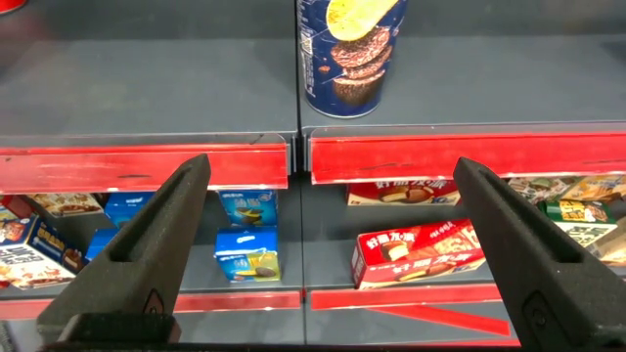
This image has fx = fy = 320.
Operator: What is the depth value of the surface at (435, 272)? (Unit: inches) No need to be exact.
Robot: The camera is 21 inches from the surface at (435, 272).
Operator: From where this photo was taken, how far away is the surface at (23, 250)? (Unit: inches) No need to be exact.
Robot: Approximately 18 inches.
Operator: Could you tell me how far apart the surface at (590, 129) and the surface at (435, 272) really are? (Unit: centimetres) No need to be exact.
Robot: I'd say 34 centimetres.
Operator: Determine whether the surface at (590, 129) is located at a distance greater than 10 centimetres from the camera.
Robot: Yes.
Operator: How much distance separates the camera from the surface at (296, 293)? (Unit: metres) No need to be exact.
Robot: 0.55 metres or so.
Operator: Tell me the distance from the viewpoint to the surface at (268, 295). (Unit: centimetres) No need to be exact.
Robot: The camera is 55 centimetres from the surface at (268, 295).
